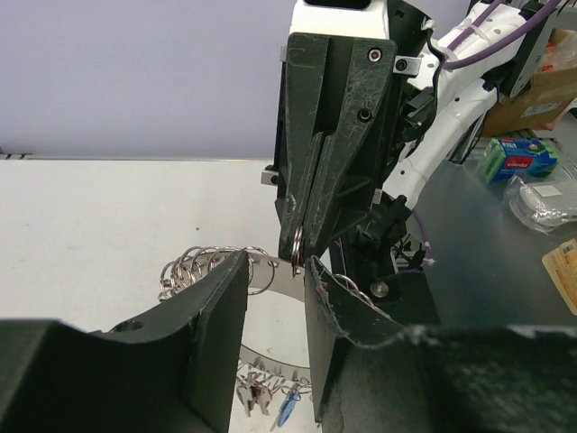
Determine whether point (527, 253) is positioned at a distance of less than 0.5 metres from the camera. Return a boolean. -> false
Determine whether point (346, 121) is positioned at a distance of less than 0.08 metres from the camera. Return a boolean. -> false
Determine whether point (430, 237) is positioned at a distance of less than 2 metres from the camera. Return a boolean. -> true
